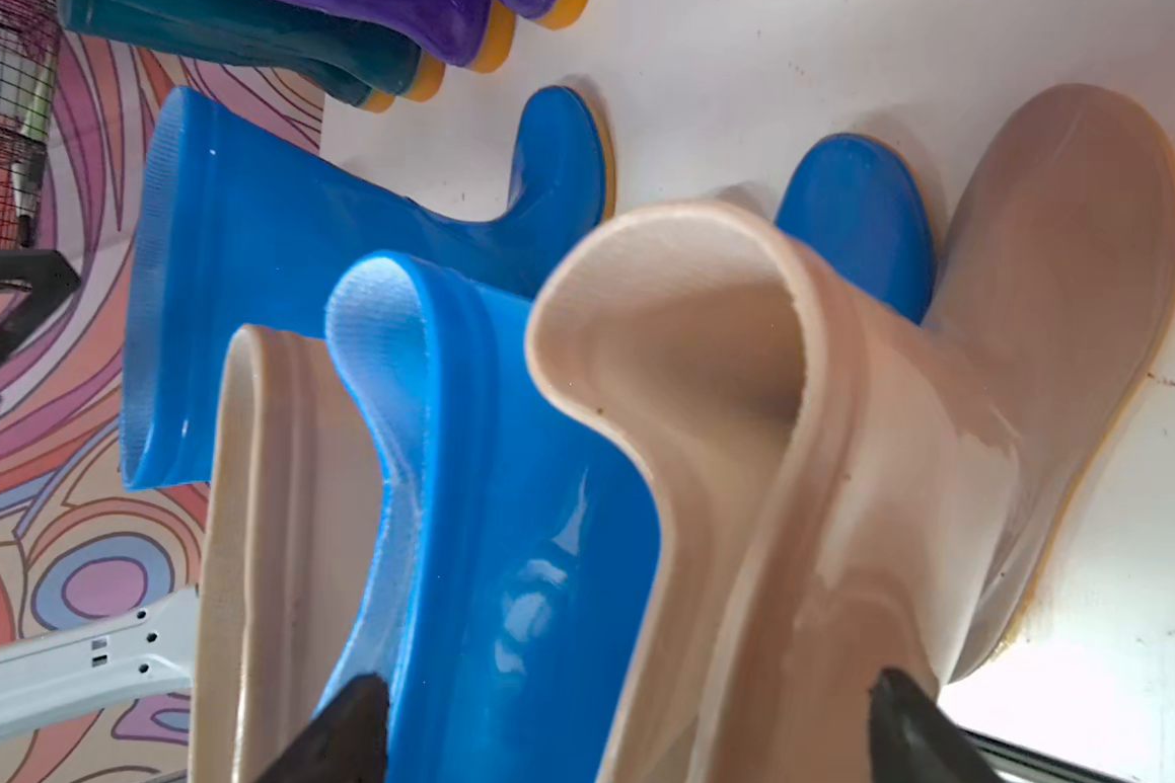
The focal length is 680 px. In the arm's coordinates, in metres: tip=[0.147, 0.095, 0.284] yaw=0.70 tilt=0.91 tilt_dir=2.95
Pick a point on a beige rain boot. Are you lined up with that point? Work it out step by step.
Beige rain boot: pixel (296, 468)
Going straight down, the gripper lands at: (708, 679)
Offset right in the image ~ -0.156 m
Offset up in the image ~ 0.031 m
Image right, in the arm's axes = (cos(yaw), sin(yaw)) = (cos(0.70), sin(0.70)) = (0.765, 0.644)
Image up, in the arm's axes = (-sin(yaw), cos(yaw)) = (-0.644, 0.765)
Move = offset right * image right + offset up * image up = -0.156 * (0.765, 0.644) + 0.031 * (-0.644, 0.765) = (-0.139, -0.077) m
Target = tip + move = (0.147, 0.095) + (-0.139, -0.077) = (0.008, 0.018) m
Length of the move = sqrt((-0.139)**2 + (-0.077)**2) = 0.159 m
Lined up (within 0.02 m)? 0.159 >= 0.02, so no
